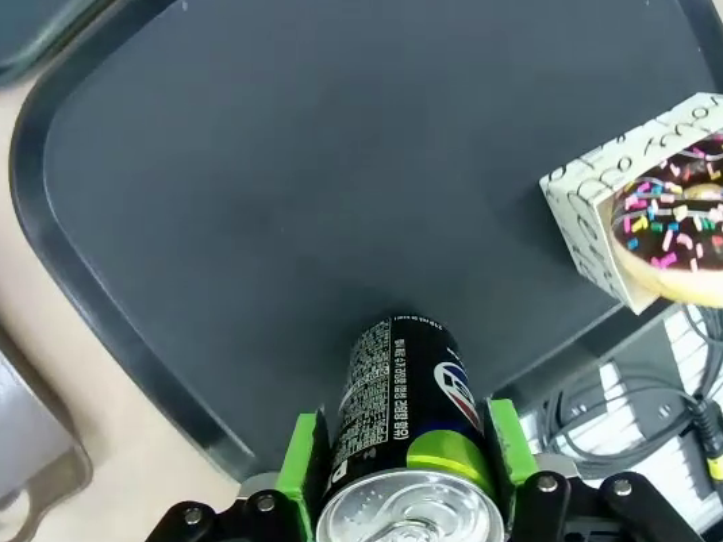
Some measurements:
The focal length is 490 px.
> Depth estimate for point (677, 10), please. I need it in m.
Roughly 0.182 meters.
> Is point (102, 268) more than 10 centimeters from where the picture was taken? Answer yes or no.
Yes.
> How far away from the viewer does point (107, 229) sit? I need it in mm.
Roughly 208 millimeters.
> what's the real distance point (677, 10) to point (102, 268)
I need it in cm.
Roughly 30.9 centimeters.
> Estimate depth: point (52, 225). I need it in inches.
Roughly 8.1 inches.
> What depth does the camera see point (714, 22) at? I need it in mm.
Roughly 181 millimeters.
